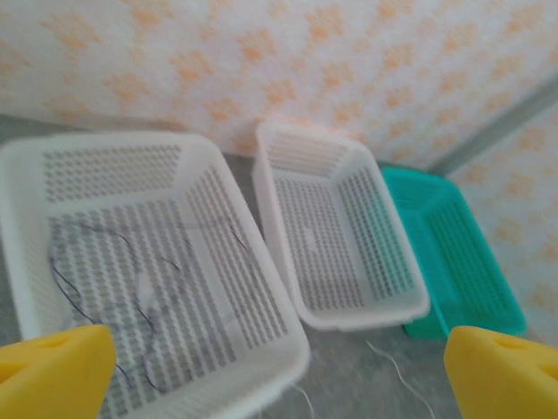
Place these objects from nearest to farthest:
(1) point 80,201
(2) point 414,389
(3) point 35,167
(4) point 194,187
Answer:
(3) point 35,167 < (1) point 80,201 < (4) point 194,187 < (2) point 414,389

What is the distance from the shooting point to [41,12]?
38.0cm

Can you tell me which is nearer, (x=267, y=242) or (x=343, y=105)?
(x=267, y=242)

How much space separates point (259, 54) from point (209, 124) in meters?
0.150

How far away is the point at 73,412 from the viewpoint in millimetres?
77

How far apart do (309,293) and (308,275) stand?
0.108ft

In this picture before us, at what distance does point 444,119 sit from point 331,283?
1.321 ft

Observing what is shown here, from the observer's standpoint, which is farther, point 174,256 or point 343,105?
point 343,105

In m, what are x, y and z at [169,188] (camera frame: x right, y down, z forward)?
(-0.166, -0.032, 0.531)

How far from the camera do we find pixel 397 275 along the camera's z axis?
607 millimetres

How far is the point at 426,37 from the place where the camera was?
0.520m

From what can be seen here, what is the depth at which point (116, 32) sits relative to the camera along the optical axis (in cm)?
41.6

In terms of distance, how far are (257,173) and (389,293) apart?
30.9 cm

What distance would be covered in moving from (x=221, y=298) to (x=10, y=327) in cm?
24.1

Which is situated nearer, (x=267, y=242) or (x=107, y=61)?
(x=107, y=61)

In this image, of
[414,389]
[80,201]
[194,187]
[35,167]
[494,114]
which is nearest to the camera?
[35,167]

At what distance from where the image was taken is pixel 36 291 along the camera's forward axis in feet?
1.077

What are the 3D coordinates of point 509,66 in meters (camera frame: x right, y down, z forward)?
(0.399, -0.248, 0.608)

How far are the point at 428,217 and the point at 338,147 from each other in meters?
0.331

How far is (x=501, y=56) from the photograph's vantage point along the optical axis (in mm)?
585

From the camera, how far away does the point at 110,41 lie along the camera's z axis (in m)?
0.423

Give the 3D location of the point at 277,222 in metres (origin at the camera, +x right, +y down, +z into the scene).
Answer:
(-0.002, 0.018, 0.487)

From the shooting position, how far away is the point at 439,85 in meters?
0.616
